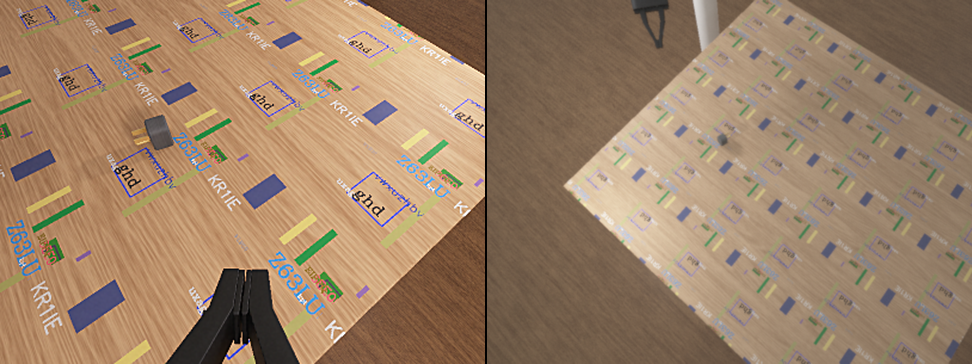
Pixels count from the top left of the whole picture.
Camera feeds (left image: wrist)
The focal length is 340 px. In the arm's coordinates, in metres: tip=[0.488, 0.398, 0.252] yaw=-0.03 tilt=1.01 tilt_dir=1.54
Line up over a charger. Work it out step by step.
Charger: pixel (156, 133)
Where the gripper would land if lowered vertically: (257, 343)
Gap right in the picture ≈ -0.119 m
Gap up in the picture ≈ 0.194 m
Picture right, in the arm's axes = (cos(yaw), sin(yaw)) = (cos(-0.03), sin(-0.03)) = (1.000, -0.030)
Picture up, in the arm's axes = (-sin(yaw), cos(yaw)) = (0.030, 1.000)
Move = gap right × picture right + gap up × picture up = -0.119 × (1.000, -0.030) + 0.194 × (0.030, 1.000) = (-0.113, 0.198) m
Goal = tip + move = (0.488, 0.398) + (-0.113, 0.198) = (0.375, 0.596) m
Distance to move = √((-0.113)² + 0.198²) = 0.228 m
Lined up before the move (within 0.02 m)? 0.228 ≥ 0.02, so no
